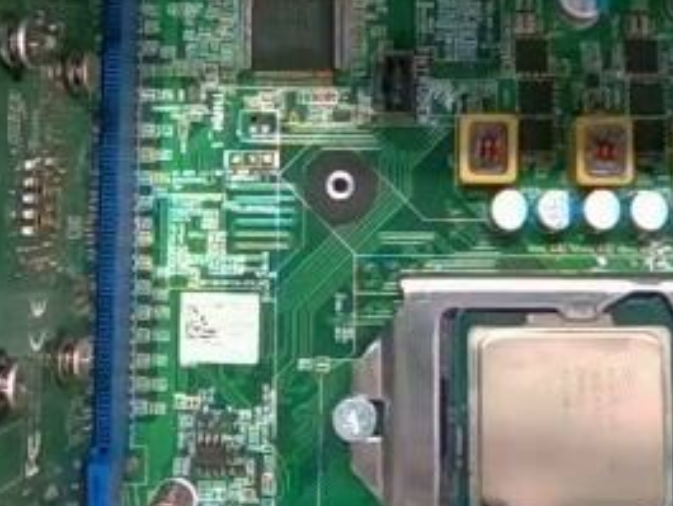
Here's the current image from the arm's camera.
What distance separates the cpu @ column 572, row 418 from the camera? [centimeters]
Around 16.1 cm
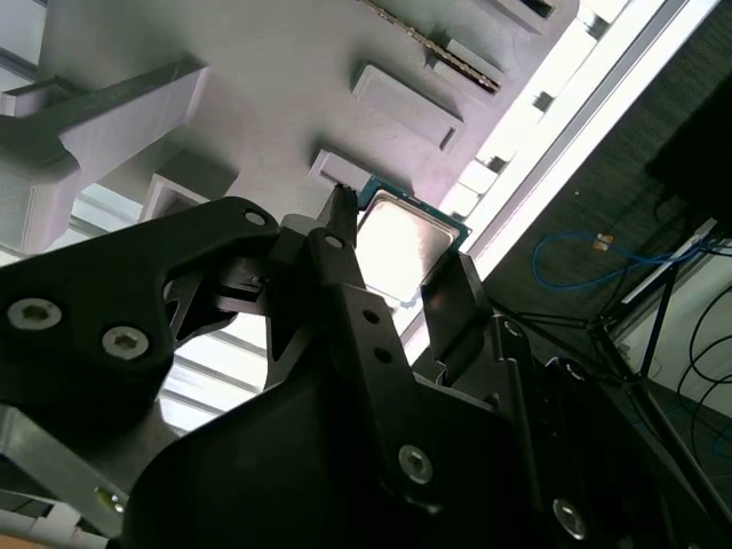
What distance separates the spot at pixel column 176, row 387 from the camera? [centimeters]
Around 35.9 cm
